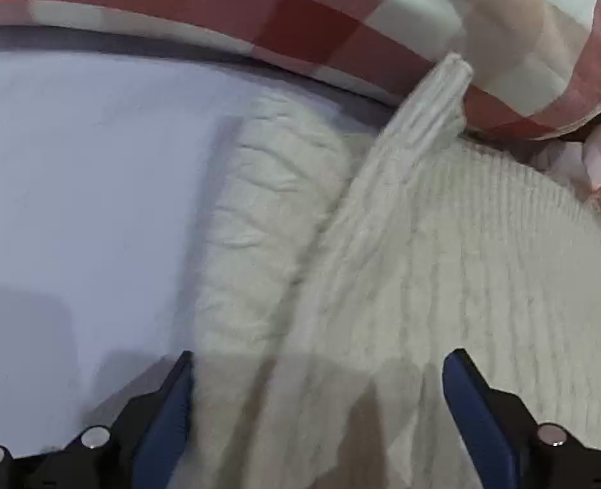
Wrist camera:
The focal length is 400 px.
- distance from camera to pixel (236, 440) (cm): 10
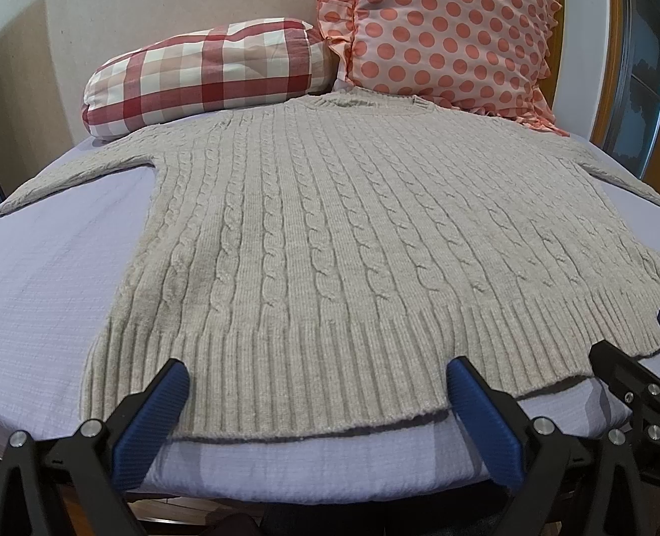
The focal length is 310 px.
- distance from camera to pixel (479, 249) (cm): 16
